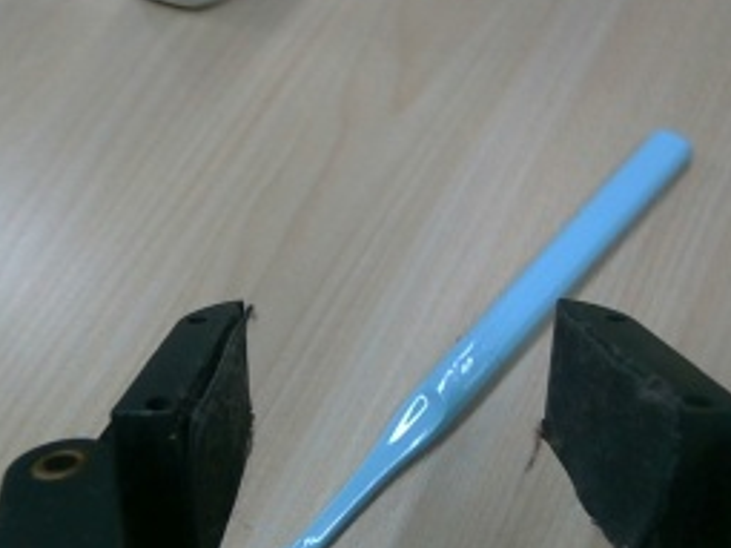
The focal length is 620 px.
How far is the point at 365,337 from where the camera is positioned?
18.0cm

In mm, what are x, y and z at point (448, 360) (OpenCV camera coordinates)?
(22, 23, 165)

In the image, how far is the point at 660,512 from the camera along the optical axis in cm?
7.2

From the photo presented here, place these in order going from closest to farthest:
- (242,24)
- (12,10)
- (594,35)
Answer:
(594,35) < (242,24) < (12,10)

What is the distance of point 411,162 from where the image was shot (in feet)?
0.68

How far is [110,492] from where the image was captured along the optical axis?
0.06 meters

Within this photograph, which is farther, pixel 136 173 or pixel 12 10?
pixel 12 10

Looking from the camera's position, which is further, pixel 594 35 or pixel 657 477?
pixel 594 35

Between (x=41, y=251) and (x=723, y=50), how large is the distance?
241 millimetres

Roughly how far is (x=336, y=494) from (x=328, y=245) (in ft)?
0.25

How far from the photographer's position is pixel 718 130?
18.3cm

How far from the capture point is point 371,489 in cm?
15.8

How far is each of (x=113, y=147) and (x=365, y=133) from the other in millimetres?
104

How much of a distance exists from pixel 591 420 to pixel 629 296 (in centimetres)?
8.7

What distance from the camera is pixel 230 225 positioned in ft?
0.69

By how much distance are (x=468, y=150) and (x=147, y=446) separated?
0.512ft

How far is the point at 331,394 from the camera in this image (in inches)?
6.85

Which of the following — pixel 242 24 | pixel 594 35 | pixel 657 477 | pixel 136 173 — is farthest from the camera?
pixel 242 24

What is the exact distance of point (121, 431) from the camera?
7.0 centimetres

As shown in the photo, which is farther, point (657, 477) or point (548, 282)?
point (548, 282)

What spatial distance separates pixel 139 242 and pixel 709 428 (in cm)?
19.4

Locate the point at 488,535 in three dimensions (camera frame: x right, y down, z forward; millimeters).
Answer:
(29, 63, 147)

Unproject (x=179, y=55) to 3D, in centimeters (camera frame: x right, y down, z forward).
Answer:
(-7.8, -9.1, 26.2)
